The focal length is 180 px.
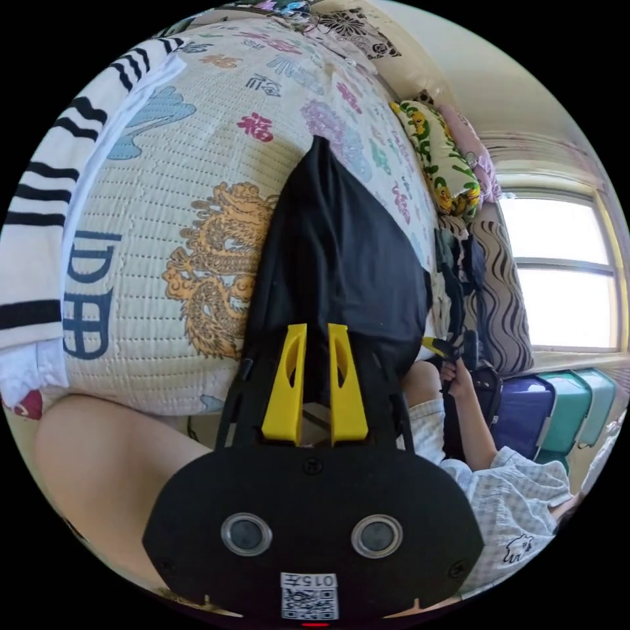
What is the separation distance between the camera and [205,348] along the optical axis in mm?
125

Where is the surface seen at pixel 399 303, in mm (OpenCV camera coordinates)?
(167, -37, 356)

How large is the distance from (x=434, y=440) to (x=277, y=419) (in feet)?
1.77

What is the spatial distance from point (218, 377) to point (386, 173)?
544mm

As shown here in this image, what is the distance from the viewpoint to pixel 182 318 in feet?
0.37

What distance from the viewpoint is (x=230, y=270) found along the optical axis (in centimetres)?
13.7

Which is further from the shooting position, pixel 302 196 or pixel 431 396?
pixel 431 396

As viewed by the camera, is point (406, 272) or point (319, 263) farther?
point (406, 272)

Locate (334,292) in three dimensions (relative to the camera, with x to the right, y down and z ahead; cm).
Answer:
(1.7, -3.3, 20.5)

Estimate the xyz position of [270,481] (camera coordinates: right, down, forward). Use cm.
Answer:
(-1.4, 4.7, 4.0)

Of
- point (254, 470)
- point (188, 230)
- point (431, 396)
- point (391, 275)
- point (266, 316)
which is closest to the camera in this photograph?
point (254, 470)

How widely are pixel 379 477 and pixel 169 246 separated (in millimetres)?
171

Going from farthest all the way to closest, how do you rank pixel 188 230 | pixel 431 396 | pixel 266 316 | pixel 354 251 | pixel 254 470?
1. pixel 431 396
2. pixel 354 251
3. pixel 266 316
4. pixel 188 230
5. pixel 254 470

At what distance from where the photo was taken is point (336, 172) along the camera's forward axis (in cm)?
18.2

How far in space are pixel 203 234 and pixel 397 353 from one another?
0.40 m

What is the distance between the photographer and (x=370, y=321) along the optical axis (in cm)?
28.4

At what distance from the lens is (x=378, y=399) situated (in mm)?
72

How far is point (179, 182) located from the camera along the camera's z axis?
9.5 centimetres

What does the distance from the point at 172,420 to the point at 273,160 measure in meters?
0.29

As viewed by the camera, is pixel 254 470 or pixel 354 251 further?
pixel 354 251

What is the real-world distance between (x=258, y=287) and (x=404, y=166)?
0.74m

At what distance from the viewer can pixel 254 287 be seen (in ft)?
0.50

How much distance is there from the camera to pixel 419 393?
0.49m
